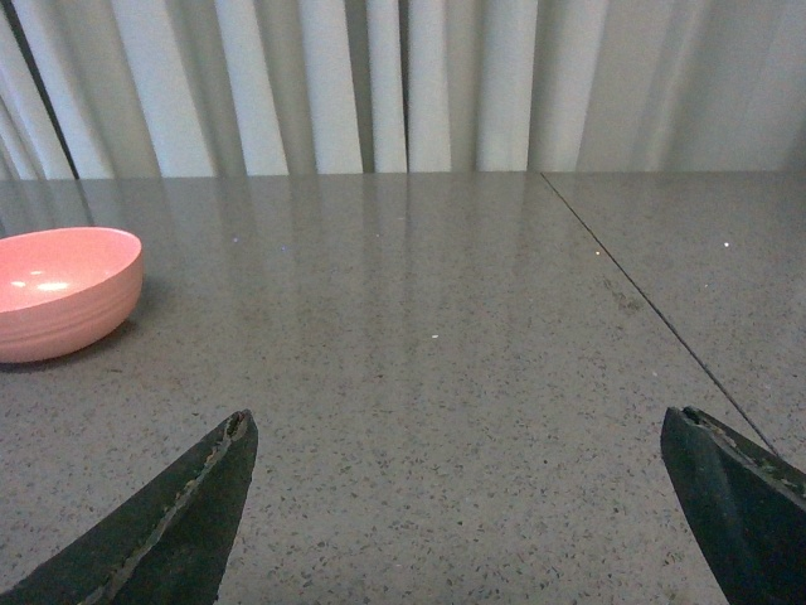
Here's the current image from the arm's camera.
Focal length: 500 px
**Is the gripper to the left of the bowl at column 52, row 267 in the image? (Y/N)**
N

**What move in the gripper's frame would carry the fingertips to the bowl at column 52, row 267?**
28.6 cm to the left, then 9.9 cm down, then 27.9 cm forward

